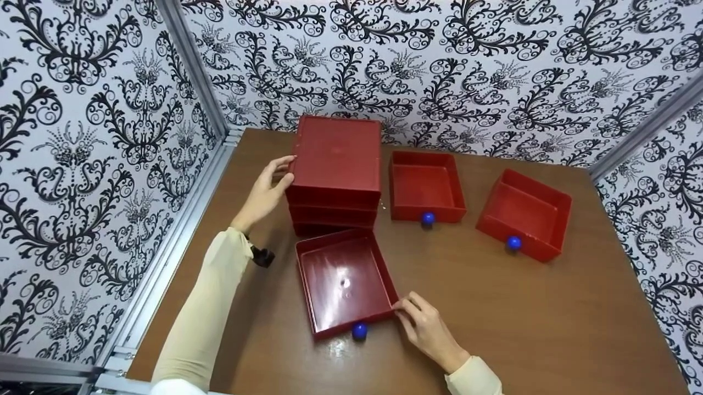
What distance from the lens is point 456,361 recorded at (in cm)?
49.6

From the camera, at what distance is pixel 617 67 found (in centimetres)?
63.7

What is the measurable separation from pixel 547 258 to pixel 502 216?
5.24 inches

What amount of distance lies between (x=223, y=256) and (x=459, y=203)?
62.6cm

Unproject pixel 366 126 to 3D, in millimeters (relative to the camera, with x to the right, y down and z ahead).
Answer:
(37, -155, 643)

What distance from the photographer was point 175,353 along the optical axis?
1.232 feet

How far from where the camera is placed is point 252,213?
0.478 m

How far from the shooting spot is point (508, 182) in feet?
2.596

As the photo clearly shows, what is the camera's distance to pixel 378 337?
0.600m

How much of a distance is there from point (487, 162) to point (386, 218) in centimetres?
39.0

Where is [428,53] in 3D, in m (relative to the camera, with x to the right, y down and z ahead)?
(0.179, -0.319, 0.648)

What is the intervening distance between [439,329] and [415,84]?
55.8cm

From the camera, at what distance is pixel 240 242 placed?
455mm

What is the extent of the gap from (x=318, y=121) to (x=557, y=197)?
2.238 ft

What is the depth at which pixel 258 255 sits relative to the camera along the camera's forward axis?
0.484m

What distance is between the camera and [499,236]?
2.384 feet

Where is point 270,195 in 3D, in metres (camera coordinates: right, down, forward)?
(-0.137, 0.001, 0.496)
